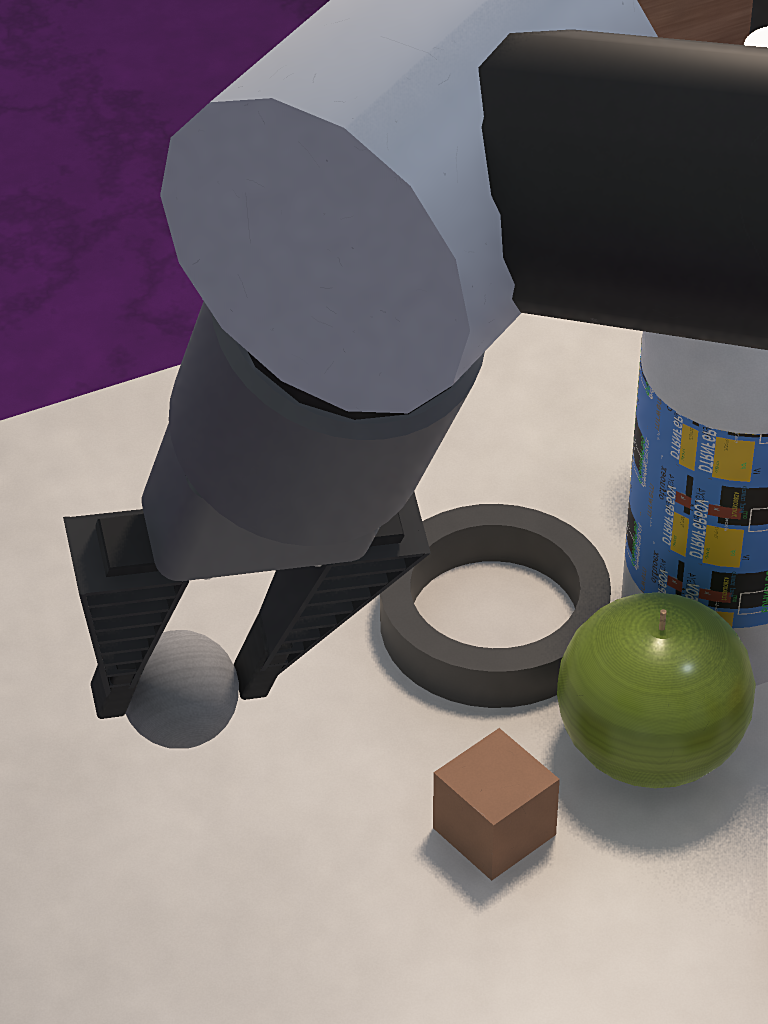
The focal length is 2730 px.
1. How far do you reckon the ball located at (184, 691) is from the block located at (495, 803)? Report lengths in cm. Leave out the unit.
25.1
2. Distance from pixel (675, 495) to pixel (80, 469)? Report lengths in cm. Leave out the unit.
31.7
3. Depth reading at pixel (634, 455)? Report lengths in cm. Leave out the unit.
116.0
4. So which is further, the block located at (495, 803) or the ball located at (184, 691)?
block
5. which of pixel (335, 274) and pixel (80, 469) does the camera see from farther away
pixel (80, 469)
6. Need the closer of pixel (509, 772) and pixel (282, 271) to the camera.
pixel (282, 271)
